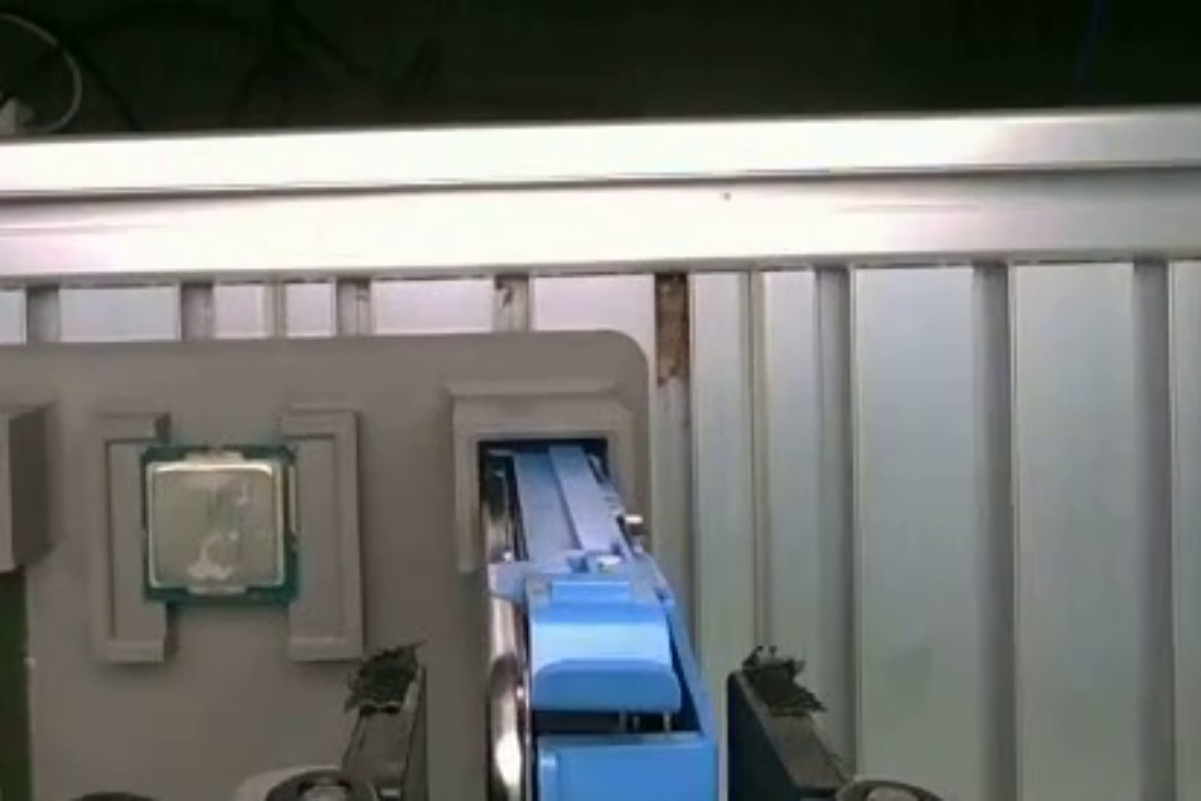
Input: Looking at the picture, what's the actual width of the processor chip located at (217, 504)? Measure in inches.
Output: Approximately 1.4 in
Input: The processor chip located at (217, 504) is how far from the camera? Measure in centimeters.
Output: Approximately 27.2 cm
